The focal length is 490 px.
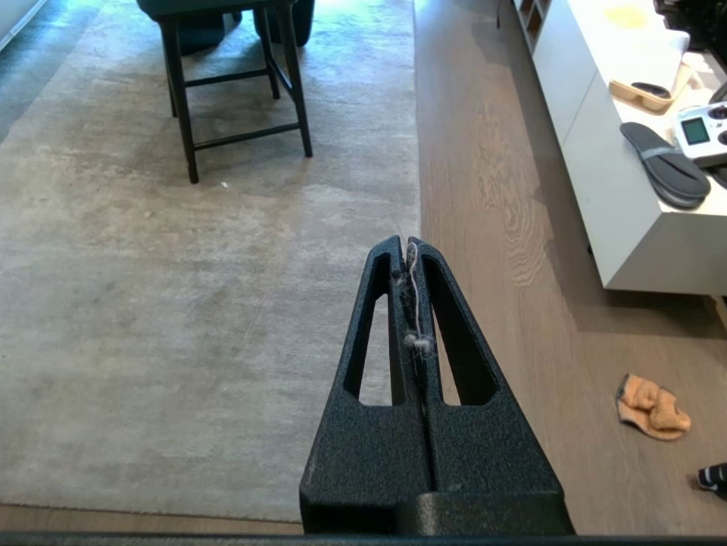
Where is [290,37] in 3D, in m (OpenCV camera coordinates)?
(-0.211, -0.673, 1.403)

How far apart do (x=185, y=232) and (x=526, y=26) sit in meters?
1.809

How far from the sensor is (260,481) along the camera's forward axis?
106.6 centimetres

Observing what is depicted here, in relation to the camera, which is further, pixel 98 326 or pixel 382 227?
pixel 382 227

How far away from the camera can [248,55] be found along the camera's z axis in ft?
6.837

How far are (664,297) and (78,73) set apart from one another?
2276 millimetres

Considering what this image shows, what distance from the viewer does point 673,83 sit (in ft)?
4.186

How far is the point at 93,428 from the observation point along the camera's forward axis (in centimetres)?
111.3

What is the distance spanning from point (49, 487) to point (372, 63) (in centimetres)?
188.9

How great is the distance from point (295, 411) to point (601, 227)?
3.146 feet

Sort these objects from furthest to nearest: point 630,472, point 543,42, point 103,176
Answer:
point 543,42, point 103,176, point 630,472

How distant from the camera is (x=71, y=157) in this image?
1658 mm

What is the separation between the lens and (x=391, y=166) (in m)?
1.720

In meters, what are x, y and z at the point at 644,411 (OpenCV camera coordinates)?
(0.696, 0.343, 1.197)

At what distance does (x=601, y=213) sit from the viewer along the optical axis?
1.357 meters

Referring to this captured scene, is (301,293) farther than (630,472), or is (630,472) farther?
(301,293)

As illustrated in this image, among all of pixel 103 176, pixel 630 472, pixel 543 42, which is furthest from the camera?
pixel 543 42

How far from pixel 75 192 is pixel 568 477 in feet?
5.363

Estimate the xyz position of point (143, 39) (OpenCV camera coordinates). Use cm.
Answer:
(-96.7, -102.5, 213.9)

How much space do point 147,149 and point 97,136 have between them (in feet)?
0.647

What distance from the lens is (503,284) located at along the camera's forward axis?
56.27 inches

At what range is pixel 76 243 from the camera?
143.0cm

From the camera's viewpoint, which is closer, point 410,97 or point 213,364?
point 213,364
